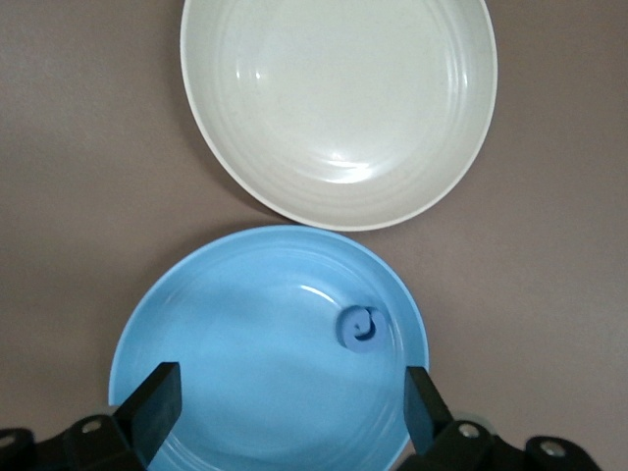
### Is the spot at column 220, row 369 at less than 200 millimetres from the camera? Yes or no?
no

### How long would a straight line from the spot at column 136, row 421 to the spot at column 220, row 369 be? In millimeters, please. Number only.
132

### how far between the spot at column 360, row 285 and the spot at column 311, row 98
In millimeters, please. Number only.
125

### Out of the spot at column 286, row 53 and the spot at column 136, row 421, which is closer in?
spot at column 136, row 421

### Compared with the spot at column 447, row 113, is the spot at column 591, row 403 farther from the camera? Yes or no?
yes

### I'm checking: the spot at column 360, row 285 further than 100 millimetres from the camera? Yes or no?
yes

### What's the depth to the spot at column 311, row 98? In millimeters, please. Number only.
241

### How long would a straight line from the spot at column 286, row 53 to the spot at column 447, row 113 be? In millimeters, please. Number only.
115

